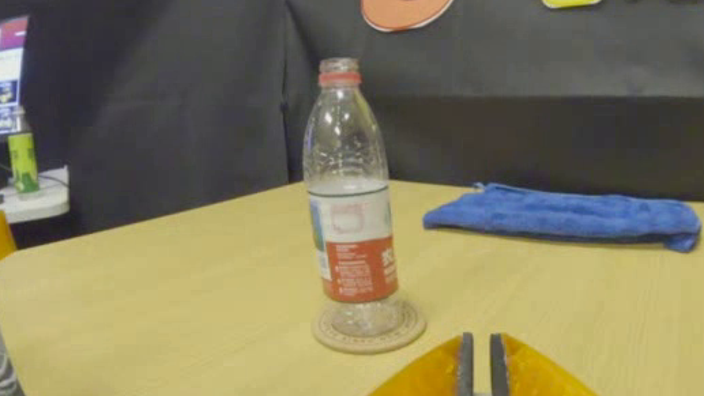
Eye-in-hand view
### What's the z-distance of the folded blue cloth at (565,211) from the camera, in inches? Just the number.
20.5

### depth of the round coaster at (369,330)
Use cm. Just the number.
32.6

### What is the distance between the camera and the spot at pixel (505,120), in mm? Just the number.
705

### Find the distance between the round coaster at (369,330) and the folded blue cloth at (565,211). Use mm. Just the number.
342

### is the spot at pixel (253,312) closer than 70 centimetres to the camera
yes

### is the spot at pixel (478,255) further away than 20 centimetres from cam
yes

